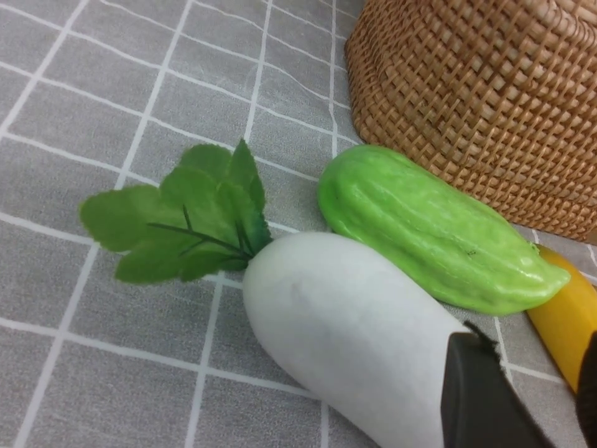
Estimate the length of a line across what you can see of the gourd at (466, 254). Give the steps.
True size ≈ 13.0 cm
Edge pixels: (329, 164), (541, 304)
Size in pixels = √((541 − 329)² + (304 − 164)²) = 254 px
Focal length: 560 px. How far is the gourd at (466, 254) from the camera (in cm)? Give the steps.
Depth = focal length × true size ÷ size in pixels = 560 × 13.0 ÷ 254 = 28.7 cm
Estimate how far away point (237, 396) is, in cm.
20.6
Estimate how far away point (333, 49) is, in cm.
41.3
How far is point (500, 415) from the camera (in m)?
0.08
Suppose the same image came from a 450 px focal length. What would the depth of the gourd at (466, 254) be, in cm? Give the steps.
Depth = focal length × true size ÷ size in pixels = 450 × 13.0 ÷ 254 = 23.0 cm
